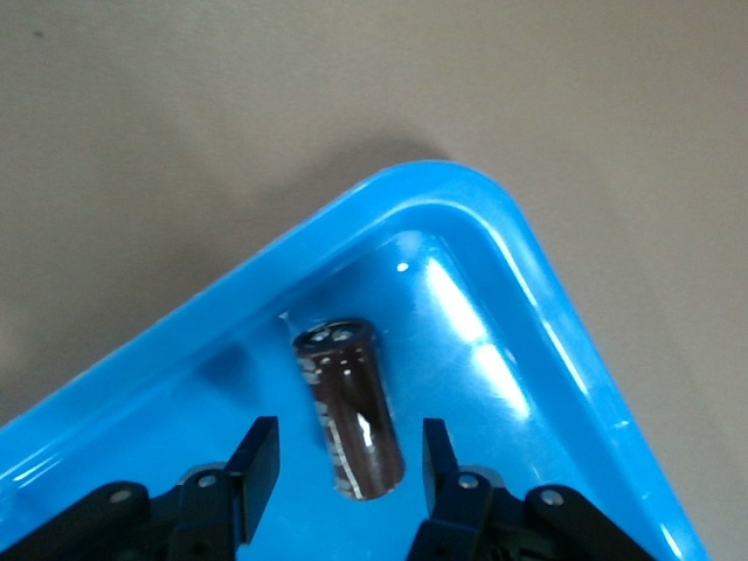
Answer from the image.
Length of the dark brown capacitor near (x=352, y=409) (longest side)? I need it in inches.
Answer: I'd put the dark brown capacitor near (x=352, y=409) at 2.6 in.
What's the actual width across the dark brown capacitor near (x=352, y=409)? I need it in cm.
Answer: roughly 2.4 cm
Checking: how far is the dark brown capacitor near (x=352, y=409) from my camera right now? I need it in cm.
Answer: Estimated at 15.2 cm.
